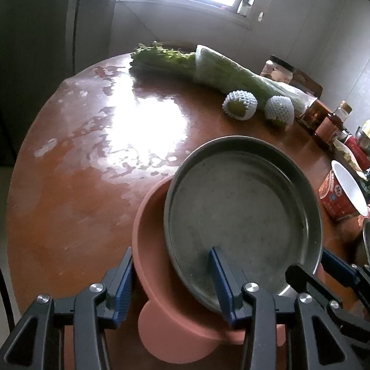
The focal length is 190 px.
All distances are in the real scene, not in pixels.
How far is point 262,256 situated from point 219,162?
8.1 cm

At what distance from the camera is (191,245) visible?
0.392ft

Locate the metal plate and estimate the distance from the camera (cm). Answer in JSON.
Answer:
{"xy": [242, 215], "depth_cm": 13.9}

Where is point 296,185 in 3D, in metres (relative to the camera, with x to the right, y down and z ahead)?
(0.100, -0.002, 0.147)

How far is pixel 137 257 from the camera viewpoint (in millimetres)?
96

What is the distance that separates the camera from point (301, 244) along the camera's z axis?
13.2 cm

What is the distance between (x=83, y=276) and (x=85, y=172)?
3.76 inches

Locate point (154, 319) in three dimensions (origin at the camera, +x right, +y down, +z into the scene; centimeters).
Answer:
(-1.5, 7.0, 7.9)

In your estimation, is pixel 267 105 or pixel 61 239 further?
pixel 267 105

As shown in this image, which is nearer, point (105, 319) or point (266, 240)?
point (105, 319)

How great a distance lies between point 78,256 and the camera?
0.371ft

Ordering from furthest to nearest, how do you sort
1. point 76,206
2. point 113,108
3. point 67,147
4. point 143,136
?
point 113,108 > point 143,136 > point 67,147 > point 76,206

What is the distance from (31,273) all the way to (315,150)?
0.533 m

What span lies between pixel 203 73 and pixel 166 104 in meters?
0.129

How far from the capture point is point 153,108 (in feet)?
0.841

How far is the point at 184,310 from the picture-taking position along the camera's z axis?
93 millimetres

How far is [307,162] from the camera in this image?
30.9cm

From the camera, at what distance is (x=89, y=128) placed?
0.647 feet
